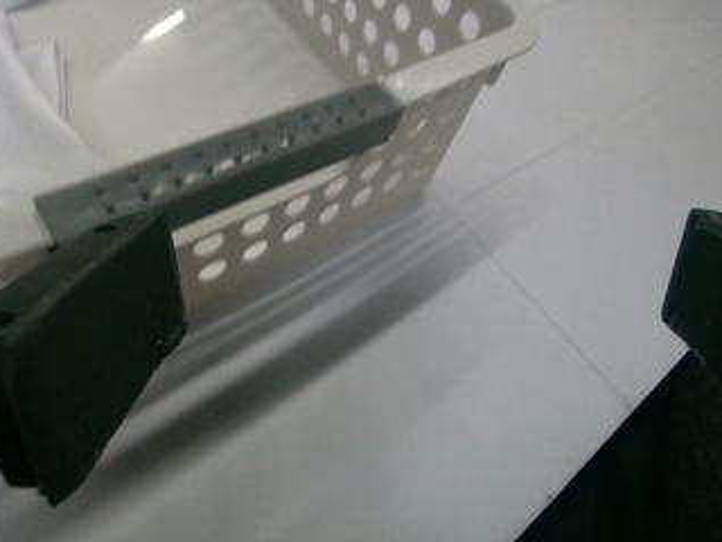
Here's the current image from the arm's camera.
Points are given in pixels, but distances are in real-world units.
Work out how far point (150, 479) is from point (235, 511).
1.0 inches
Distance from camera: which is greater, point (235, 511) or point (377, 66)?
point (377, 66)
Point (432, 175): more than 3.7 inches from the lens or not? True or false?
true
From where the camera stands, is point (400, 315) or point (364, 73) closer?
point (400, 315)
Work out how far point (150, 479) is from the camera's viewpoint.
5.7 inches
